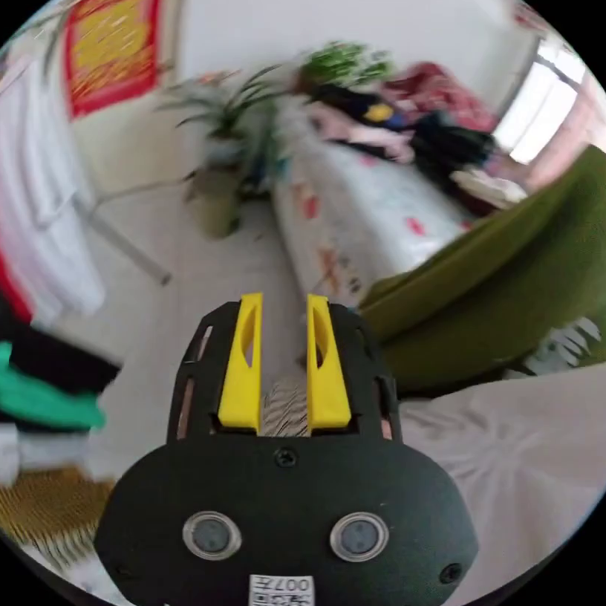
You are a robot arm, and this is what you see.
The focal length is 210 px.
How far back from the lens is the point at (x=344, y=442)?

51 mm

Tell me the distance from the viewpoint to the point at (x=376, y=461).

46 mm

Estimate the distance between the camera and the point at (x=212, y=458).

44 mm

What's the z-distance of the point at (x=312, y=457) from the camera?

47 mm

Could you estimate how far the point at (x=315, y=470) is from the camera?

45 mm

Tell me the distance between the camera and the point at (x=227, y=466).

43 mm

